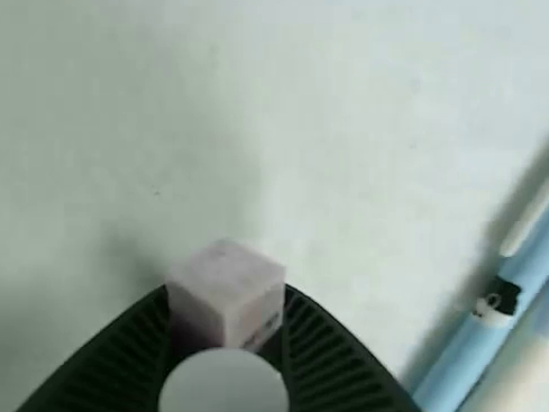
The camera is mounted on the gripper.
Range to pixel (97,298)? Roughly is fine. Don't use digits.
fifteen centimetres
Find the distance between the spot at (513,300) and pixel (367,146). Roughly is fine. Don't use digits.
six centimetres
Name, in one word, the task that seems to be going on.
Grasping
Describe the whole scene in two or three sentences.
A pale pinkish block sits between the black ribbed fingers of a gripper at the bottom of the view, with a round whitish shape in front of it. The surface behind is plain and pale, with soft shadows. At the lower right are light blue and whitish elongated objects, with a small black patch on one of them.
depth from camera for the spot at (513,300)
Roughly is fine. Don't use digits.
fifteen centimetres
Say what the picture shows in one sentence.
A gripper with black ribbed fingers has a small pale pink block between them above a whitish surface, with long light blue and white objects off to the right.
